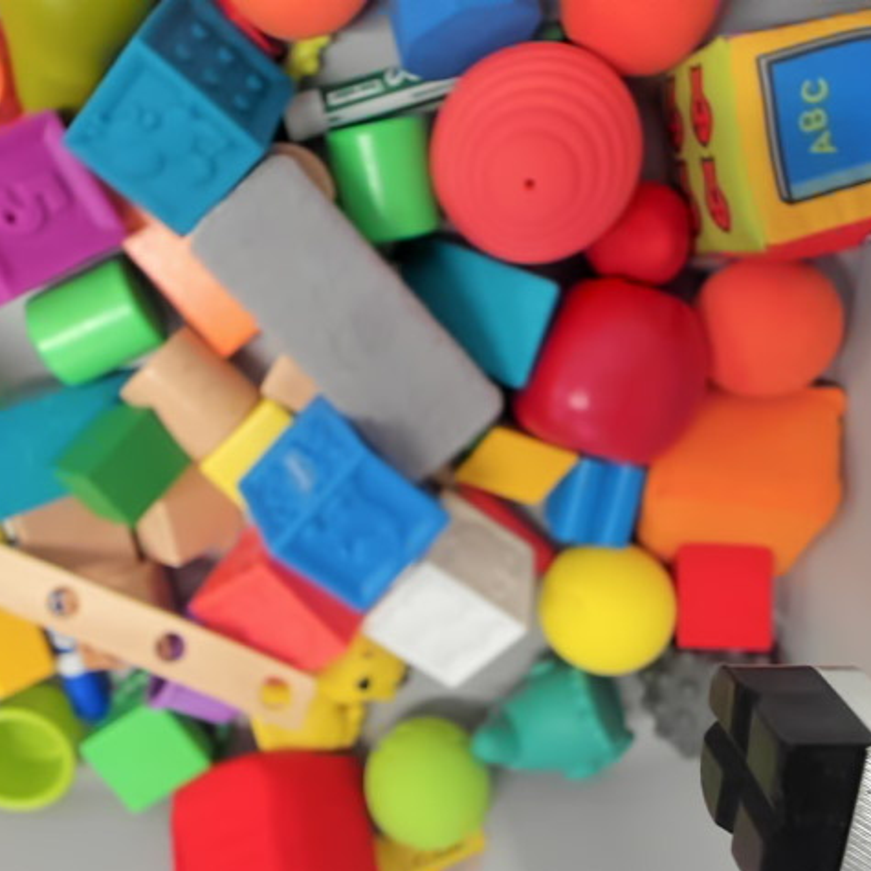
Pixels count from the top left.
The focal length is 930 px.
- To stop the teal cube located at (180, 107) from being pushed sideways into the blue embossed cube located at (340, 505), which side of the teal cube located at (180, 107) should a stopper go on, right or left, as the camera sees it?
Options: left | right
- right
- If the blue embossed cube located at (340, 505) were packed so it is in the same image column as the dark red rounded block located at (615, 371), would that mean pushing it left?
Options: no | yes
- no
- In the camera's image, would moving the fabric ABC block located at (818, 120) straight to the left head it toward the red ribbed dome located at (536, 151)?
Options: no | yes
- yes
- Scanning the image like a line of Arabic text, which would you come to first, the grey block located at (340, 312) or the fabric ABC block located at (818, 120)?
Options: the grey block | the fabric ABC block
- the fabric ABC block
- If crop_x is updated from the dark red rounded block located at (615, 371)'s center x to the green ball located at (426, 782)'s center x, does the crop move toward the right or left?
Options: right | left
- left
- If a horizontal line sweeps down the photo from its top edge, which would it touch first, the red ribbed dome located at (536, 151) or the yellow ball located at (607, 611)?
Options: the yellow ball | the red ribbed dome
- the red ribbed dome
